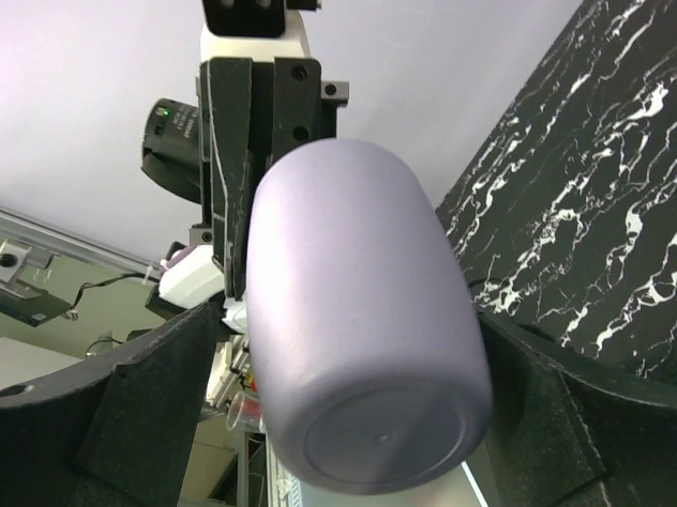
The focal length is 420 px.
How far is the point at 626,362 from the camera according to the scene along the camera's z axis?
1.163 ft

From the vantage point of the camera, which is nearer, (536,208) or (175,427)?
(175,427)

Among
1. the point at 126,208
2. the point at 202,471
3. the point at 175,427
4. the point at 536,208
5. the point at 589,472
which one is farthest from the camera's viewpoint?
the point at 202,471

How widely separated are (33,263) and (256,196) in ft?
2.333

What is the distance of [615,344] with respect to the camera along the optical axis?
36.8 centimetres

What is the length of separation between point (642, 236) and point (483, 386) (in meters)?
0.386

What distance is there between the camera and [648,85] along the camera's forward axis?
0.449m

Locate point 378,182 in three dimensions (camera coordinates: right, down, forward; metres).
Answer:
(0.013, -0.022, 0.133)

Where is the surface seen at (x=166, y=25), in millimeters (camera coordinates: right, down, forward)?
(-239, -318, 584)

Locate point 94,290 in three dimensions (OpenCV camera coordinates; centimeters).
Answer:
(-48.4, 7.3, 82.9)

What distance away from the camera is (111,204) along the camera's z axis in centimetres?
69.0

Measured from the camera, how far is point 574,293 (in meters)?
0.424

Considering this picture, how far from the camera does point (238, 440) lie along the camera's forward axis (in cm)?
283.7

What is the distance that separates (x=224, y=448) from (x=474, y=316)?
10.544 feet

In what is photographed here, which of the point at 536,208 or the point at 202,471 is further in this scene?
the point at 202,471

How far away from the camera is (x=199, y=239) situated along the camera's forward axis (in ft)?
0.747

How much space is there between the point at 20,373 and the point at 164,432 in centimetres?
266.0

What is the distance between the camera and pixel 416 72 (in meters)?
0.674

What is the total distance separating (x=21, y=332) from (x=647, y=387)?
2.844 meters

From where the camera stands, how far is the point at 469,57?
67.5 centimetres

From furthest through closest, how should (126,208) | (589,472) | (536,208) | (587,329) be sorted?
(126,208) > (536,208) > (587,329) > (589,472)

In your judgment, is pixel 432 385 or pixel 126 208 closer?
pixel 432 385

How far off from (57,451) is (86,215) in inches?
28.88
